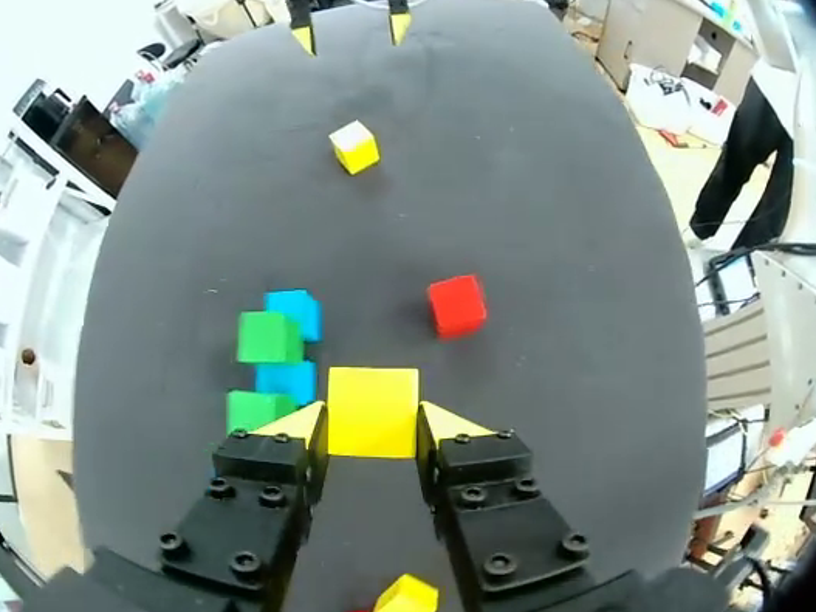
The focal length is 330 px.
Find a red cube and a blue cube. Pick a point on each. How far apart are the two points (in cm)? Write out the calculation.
Red cube: at (457, 302), depth ~ 19.7 cm
Blue cube: at (299, 306), depth ~ 21.6 cm
Offset across the image ~ 10.2 cm
Depth offset = 21.6 - 19.7 = 1.9 cm
Total distance = sqrt(offset across the image**2 + depth offset**2) = sqrt(10.2**2 + 1.9**2) = 10.4 cm
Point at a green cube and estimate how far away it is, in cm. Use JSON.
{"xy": [268, 333], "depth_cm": 18.2}
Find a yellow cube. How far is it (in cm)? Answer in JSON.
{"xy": [372, 403], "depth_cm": 10.8}
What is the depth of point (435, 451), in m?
0.082
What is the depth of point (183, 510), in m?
0.204
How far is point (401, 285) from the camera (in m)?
0.240
